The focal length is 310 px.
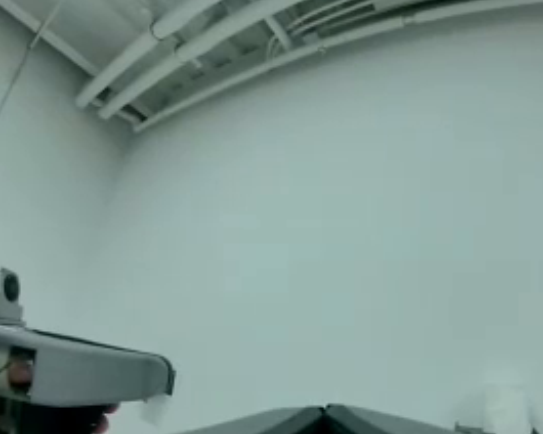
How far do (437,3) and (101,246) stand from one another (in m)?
2.251

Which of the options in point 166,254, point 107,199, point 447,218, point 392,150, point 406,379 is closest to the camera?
point 406,379

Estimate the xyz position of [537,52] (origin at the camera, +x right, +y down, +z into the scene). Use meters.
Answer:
(0.895, -0.619, 0.791)

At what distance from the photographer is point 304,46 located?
1403 mm

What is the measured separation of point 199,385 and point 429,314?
31.57 inches

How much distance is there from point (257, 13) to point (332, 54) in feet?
1.297

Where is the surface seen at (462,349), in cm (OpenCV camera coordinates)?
(43.3, 30.1, 58.2)

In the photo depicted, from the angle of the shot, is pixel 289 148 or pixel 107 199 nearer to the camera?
pixel 289 148

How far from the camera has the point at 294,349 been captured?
843mm

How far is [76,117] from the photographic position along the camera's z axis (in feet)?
6.741

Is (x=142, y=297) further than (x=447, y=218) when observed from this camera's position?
Yes

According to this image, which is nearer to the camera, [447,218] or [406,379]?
[406,379]

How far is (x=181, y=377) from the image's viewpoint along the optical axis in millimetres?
1053

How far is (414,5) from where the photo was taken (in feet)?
3.775

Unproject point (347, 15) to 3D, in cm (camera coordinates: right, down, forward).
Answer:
(32.1, -95.6, 131.2)

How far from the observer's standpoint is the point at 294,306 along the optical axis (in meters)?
0.906

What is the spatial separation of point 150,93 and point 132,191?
2.724 ft

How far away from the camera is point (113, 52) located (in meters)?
1.971

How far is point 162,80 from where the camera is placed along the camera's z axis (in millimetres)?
2216

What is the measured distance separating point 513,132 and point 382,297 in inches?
24.88

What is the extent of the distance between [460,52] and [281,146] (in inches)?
31.31

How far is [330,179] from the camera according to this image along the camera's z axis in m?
1.048

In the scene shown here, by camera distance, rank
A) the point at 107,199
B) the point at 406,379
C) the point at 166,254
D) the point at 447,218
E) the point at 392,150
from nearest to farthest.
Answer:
the point at 406,379 < the point at 447,218 < the point at 392,150 < the point at 166,254 < the point at 107,199
